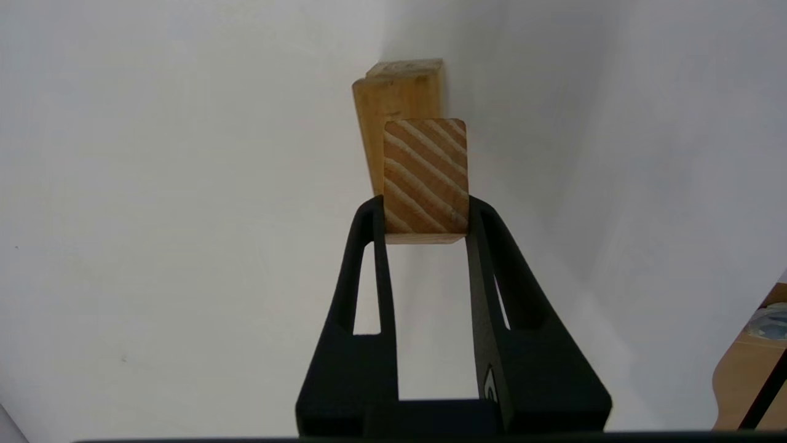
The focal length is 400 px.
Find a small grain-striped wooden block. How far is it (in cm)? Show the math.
Location: (425, 142)
Endpoints: (383, 180), (467, 180)
Size in the image = 467 - 383 = 84 px
Physical size: about 2.4 cm
Distance = focal length * physical size / size in the image = 400 * 2.4 / 84 = 11.4 cm
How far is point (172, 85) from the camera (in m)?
0.194
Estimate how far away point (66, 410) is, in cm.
37.1
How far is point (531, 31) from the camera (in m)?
0.163
